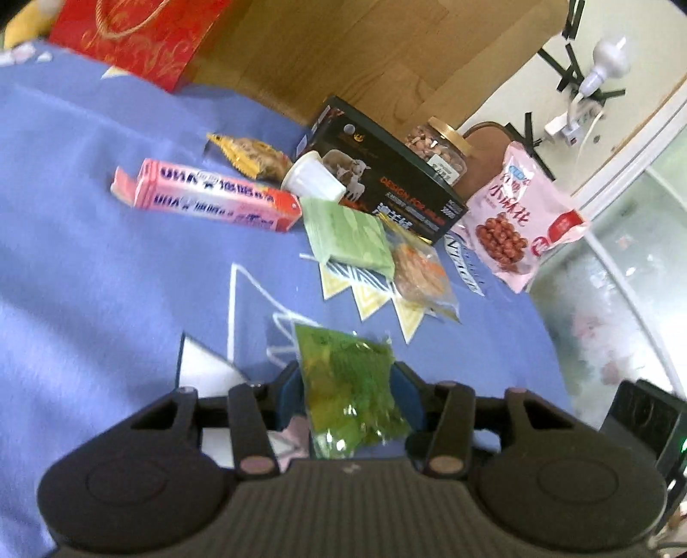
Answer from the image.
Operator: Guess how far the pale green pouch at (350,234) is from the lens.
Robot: 25.0cm.
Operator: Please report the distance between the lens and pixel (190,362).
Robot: 12.2cm.
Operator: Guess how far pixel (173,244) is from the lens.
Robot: About 15.2cm from the camera.
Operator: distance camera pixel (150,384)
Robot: 10.5cm.
